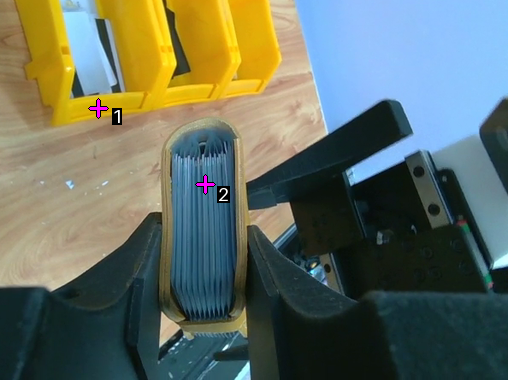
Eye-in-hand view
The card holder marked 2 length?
Approximately 7.3 cm.

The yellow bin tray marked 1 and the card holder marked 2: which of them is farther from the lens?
The yellow bin tray.

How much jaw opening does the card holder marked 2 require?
Approximately 2.8 cm.

